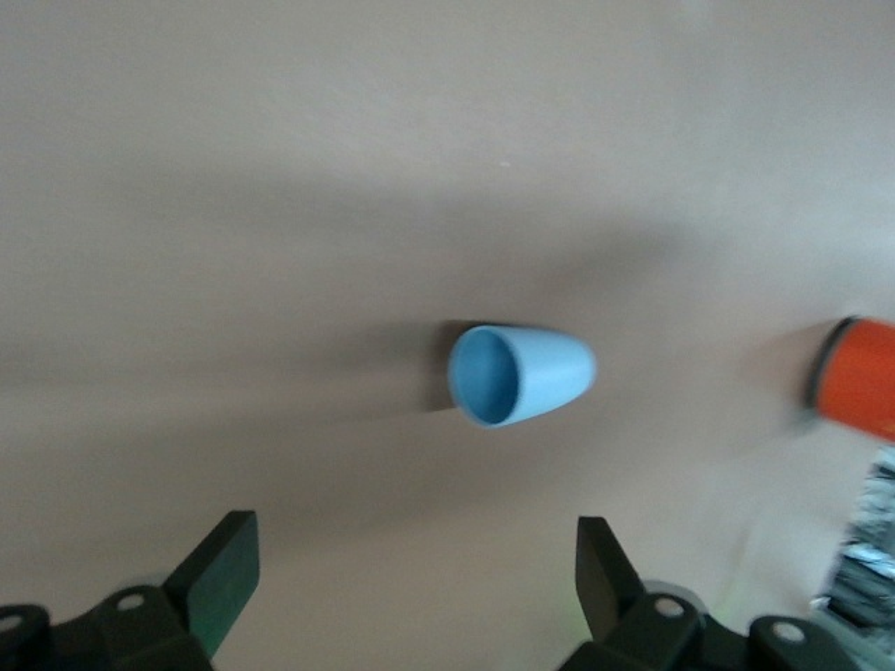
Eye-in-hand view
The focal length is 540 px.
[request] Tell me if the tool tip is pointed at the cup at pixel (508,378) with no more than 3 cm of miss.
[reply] No
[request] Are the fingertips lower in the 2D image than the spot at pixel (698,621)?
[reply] No
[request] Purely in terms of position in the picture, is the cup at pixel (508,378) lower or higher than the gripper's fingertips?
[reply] Higher
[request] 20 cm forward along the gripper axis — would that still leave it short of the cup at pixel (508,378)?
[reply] Yes
